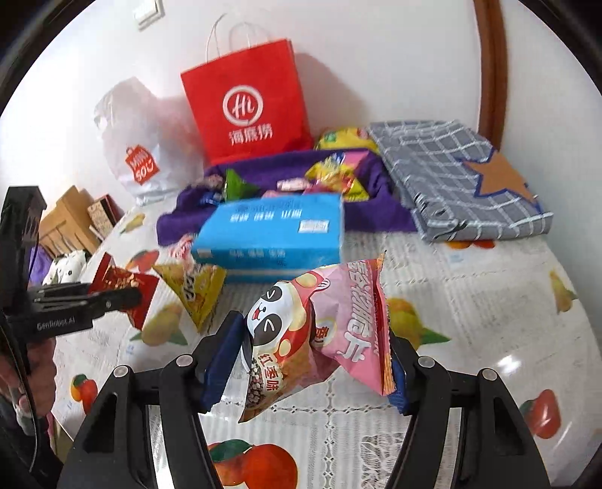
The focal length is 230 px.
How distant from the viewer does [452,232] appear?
0.221 meters

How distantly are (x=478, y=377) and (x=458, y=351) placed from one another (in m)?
0.116

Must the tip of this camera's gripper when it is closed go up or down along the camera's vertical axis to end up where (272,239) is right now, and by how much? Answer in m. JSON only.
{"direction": "up", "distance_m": 0.051}

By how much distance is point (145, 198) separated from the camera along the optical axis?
0.474 m

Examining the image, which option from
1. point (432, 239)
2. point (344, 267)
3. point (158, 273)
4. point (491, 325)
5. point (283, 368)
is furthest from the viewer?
point (432, 239)

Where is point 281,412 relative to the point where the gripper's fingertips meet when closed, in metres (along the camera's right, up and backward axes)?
(-0.019, -0.081, -0.016)

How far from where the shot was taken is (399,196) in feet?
0.939

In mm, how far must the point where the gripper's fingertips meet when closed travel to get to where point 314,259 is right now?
81

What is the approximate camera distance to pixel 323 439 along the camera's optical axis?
0.415ft

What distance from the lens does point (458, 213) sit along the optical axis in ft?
0.743

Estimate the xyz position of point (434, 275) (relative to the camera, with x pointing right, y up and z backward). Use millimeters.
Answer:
(133, -20, -213)

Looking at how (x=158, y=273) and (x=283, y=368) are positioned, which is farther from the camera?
(x=158, y=273)

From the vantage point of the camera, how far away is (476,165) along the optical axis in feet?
1.033

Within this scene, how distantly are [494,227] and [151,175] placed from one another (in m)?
0.645

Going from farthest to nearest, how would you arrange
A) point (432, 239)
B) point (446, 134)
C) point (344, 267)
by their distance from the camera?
point (446, 134), point (432, 239), point (344, 267)

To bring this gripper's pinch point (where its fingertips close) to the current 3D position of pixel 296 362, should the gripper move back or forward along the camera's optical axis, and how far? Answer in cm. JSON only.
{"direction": "back", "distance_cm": 4.3}

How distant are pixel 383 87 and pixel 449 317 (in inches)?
19.30

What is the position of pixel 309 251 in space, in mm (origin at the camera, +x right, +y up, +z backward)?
(3, 5, -196)

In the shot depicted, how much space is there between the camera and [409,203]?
27.6cm

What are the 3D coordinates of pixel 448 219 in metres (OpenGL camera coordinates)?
(0.157, 0.040, -0.219)

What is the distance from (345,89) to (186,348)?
1.813 feet

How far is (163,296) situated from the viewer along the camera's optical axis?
252 millimetres

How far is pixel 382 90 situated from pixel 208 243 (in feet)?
1.597

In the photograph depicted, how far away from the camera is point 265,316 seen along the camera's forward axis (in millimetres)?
95

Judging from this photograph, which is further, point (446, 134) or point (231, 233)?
point (446, 134)

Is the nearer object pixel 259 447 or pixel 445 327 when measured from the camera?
pixel 259 447

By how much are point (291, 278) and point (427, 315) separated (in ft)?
0.444
